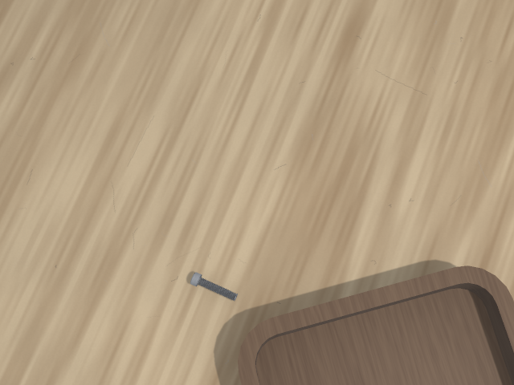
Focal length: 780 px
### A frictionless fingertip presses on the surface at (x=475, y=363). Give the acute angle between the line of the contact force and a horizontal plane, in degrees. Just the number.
90

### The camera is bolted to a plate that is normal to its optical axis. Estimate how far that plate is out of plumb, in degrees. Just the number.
75

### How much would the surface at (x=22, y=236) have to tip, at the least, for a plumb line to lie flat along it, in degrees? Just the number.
90

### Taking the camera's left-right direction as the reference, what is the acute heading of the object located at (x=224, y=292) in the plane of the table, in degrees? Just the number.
25

